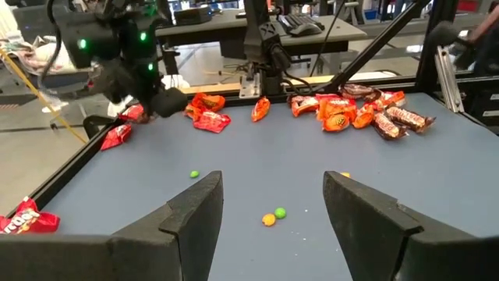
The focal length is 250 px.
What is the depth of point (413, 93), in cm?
59.4
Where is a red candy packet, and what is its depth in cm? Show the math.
Position in the image: (118, 135)
Opposite edges: (102, 143), (131, 129)
Size in pixels = sqrt((131 - 102)**2 + (143 - 129)**2) = 32 px
Actual size ~ 6.3 cm
Depth = focal length * actual size / size in pixels = 250 * 6.3 / 32 = 49.2 cm
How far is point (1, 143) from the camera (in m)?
2.577
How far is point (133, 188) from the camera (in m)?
0.395
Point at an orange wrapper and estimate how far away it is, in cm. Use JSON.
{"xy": [262, 106], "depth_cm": 56.2}
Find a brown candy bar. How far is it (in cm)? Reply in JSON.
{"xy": [402, 116], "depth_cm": 46.7}
